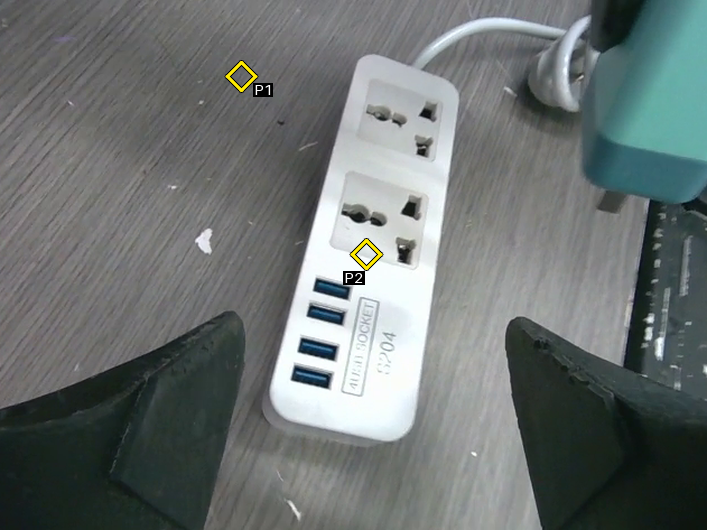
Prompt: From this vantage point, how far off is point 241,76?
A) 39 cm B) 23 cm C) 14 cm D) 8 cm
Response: B)

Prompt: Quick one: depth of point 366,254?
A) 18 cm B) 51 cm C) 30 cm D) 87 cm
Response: A)

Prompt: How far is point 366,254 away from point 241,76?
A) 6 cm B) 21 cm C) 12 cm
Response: C)

